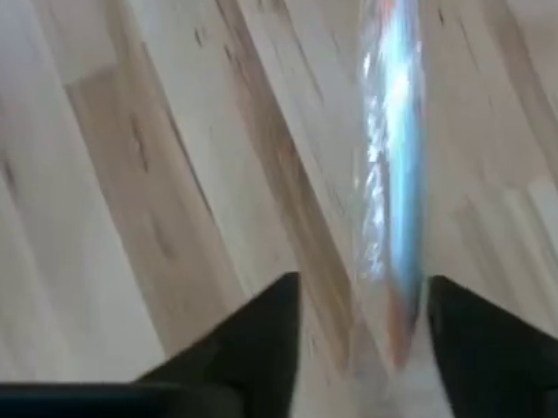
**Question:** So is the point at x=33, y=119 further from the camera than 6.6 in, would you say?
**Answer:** yes

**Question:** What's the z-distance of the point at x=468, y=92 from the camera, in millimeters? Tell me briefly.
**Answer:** Seen from the camera, the point at x=468, y=92 lies at a depth of 169 mm.

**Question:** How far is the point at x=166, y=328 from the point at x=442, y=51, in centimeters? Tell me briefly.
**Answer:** distance from the point at x=166, y=328 to the point at x=442, y=51 is roughly 16 cm

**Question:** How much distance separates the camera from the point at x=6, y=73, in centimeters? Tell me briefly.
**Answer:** In camera coordinates, the point at x=6, y=73 has a depth of 22 cm.

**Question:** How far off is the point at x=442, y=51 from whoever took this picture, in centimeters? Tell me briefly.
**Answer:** The point at x=442, y=51 lies at roughly 17 cm from the camera.

